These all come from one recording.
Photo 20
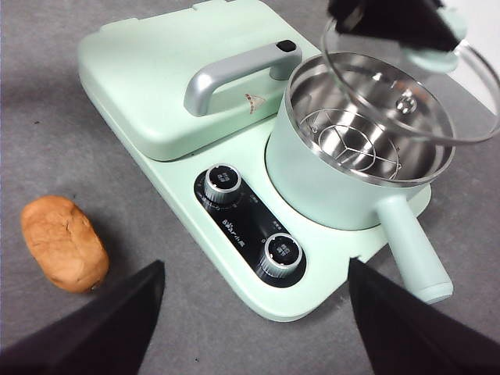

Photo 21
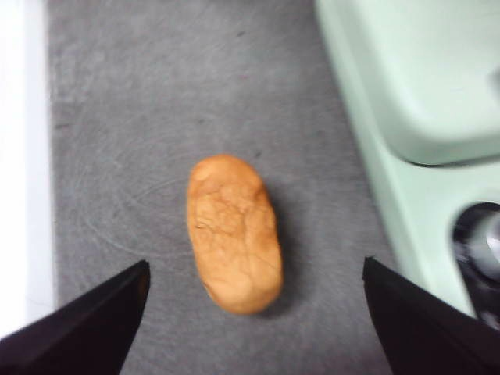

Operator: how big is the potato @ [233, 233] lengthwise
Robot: approximately 92 mm
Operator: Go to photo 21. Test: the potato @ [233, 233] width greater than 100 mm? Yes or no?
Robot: no
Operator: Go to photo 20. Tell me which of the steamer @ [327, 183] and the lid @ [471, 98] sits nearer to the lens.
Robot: the steamer
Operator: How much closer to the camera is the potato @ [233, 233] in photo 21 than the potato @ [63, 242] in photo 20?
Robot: 97 mm
